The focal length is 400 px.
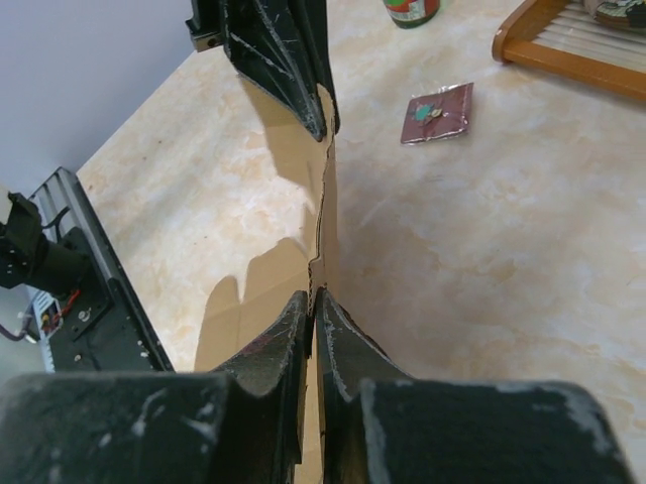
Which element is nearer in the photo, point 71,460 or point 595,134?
point 71,460

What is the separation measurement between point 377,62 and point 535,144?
0.231m

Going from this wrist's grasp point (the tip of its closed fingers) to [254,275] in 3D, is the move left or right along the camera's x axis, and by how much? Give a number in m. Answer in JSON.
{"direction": "left", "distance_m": 0.068}

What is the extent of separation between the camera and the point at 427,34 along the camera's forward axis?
0.468 metres

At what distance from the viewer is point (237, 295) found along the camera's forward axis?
0.413 metres

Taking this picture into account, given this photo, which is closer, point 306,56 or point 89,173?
point 306,56

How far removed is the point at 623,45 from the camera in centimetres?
34.8

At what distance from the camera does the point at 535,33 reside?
0.390 m

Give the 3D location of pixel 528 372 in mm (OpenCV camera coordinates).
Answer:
(142, 88, 271)

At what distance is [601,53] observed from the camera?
355 millimetres

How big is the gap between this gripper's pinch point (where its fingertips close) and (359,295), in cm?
20.9

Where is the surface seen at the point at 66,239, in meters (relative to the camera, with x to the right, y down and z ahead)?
(-0.393, -0.009, 0.600)

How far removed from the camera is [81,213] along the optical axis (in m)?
0.625

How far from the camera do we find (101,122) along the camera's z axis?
0.739 metres

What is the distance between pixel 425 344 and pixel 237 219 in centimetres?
26.3

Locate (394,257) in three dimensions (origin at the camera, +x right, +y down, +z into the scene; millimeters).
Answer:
(64, 11, 356)

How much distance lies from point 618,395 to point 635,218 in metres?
0.128

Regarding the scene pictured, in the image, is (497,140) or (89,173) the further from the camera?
(89,173)

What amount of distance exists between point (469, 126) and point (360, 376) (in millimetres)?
365

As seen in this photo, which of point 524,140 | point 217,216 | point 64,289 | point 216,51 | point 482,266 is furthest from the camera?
point 216,51

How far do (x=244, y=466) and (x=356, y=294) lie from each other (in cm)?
32.4

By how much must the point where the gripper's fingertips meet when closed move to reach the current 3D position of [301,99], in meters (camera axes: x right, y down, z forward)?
(-0.008, -0.102, 0.073)

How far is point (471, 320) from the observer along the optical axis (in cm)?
30.2

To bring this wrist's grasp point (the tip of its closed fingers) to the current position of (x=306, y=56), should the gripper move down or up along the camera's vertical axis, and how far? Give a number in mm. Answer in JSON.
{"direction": "up", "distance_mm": 120}

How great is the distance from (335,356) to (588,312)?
0.260 metres

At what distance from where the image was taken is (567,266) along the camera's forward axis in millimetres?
290

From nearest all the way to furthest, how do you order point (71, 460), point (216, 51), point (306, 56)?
point (71, 460) < point (306, 56) < point (216, 51)
